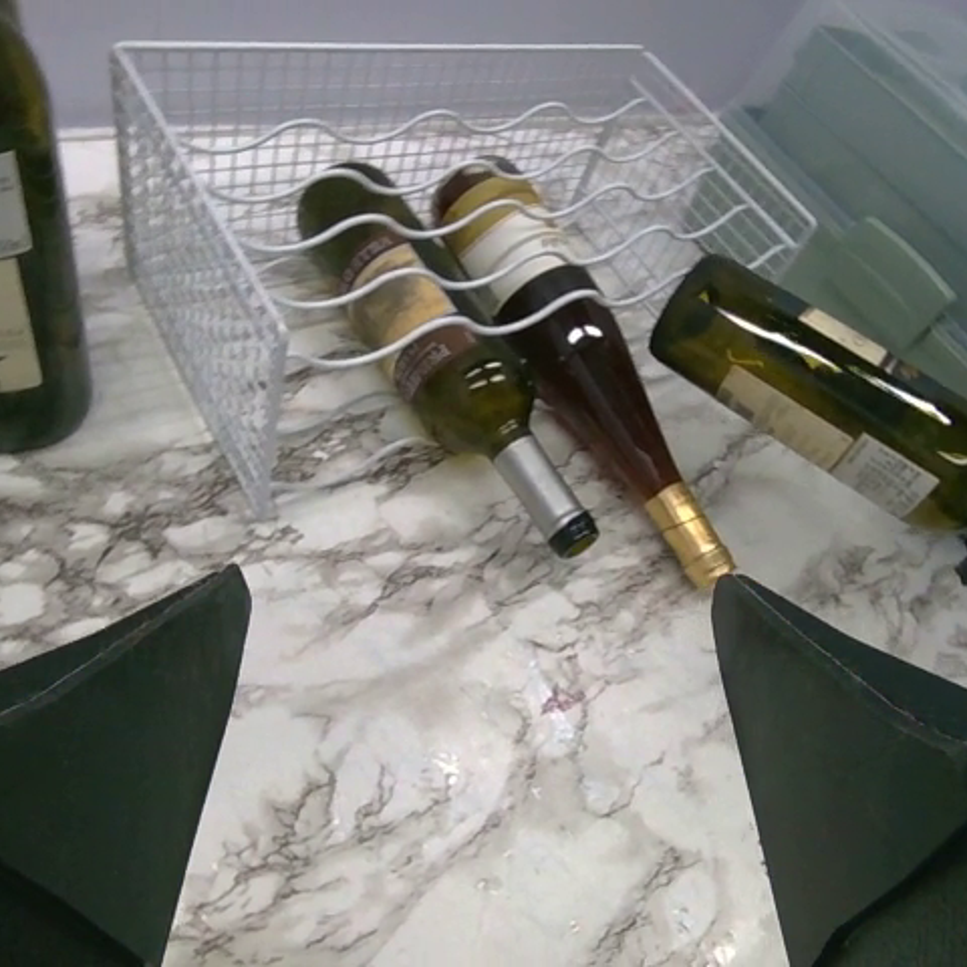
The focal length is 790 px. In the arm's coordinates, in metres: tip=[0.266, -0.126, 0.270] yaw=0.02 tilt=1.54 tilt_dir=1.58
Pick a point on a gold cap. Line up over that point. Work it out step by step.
Gold cap: at (675, 512)
Going straight down, the gripper lands at: (324, 883)
Error right in the picture ≈ 0.177 m
Error up in the picture ≈ 0.211 m
Picture right, in the arm's axes = (cos(yaw), sin(yaw)) = (cos(0.02), sin(0.02)) = (1.000, 0.020)
Picture up, in the arm's axes = (-sin(yaw), cos(yaw)) = (-0.020, 1.000)
Move = error right × picture right + error up × picture up = 0.177 × (1.000, 0.020) + 0.211 × (-0.020, 1.000) = (0.173, 0.215) m
New position = tip + move = (0.266, -0.126) + (0.173, 0.215) = (0.439, 0.089) m
Distance to move = √(0.173² + 0.215²) = 0.276 m
Lined up already (within 0.02 m)? 0.276 ≥ 0.02, so no
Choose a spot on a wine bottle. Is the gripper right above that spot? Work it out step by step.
Wine bottle: at (804, 377)
Going straight down, the gripper lands at: (324, 883)
Error right in the picture ≈ 0.208 m
Error up in the picture ≈ 0.238 m
Picture right, in the arm's axes = (cos(yaw), sin(yaw)) = (cos(0.02), sin(0.02)) = (1.000, 0.020)
Picture up, in the arm's axes = (-sin(yaw), cos(yaw)) = (-0.020, 1.000)
Move = error right × picture right + error up × picture up = 0.208 × (1.000, 0.020) + 0.238 × (-0.020, 1.000) = (0.203, 0.242) m
New position = tip + move = (0.266, -0.126) + (0.203, 0.242) = (0.469, 0.116) m
Distance to move = √(0.203² + 0.242²) = 0.316 m
Lined up (within 0.02 m)? 0.316 ≥ 0.02, so no
